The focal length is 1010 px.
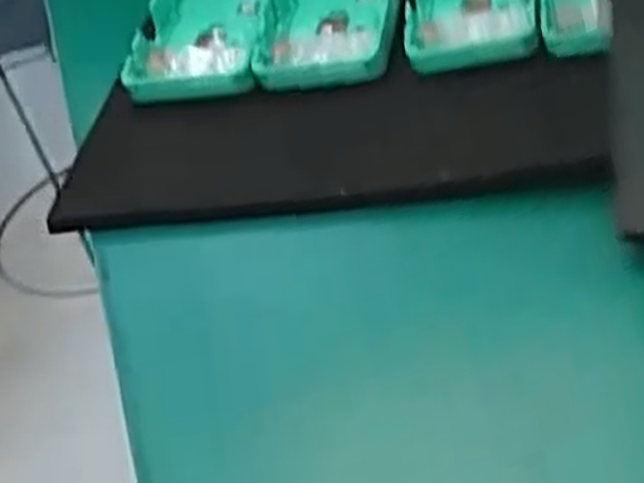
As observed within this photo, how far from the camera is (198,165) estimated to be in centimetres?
64.4

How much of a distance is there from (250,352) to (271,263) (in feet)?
0.159

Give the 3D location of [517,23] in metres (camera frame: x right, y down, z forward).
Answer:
(0.105, -0.118, 0.533)

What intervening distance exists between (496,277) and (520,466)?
3.95 inches

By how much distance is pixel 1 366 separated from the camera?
1.745 metres

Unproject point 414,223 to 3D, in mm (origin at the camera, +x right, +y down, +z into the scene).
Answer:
(45, -9, 497)

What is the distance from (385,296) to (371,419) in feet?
0.220

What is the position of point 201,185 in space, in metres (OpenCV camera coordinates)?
(-0.072, -0.036, 0.658)

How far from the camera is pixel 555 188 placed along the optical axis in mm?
462

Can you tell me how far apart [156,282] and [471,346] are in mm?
161

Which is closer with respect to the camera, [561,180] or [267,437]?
[561,180]

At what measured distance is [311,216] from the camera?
51.1 cm

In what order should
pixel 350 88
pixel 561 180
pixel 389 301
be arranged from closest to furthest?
pixel 561 180, pixel 389 301, pixel 350 88

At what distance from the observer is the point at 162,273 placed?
1.754 feet

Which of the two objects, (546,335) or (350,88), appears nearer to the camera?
(546,335)

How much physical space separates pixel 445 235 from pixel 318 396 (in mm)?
110

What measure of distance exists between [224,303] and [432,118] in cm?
15.8

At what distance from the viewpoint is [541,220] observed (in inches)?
18.55

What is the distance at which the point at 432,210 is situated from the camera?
492 millimetres

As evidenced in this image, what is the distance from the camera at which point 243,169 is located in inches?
25.31

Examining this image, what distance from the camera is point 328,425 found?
53.8 cm

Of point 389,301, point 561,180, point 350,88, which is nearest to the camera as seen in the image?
point 561,180

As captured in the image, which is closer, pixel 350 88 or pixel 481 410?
pixel 481 410
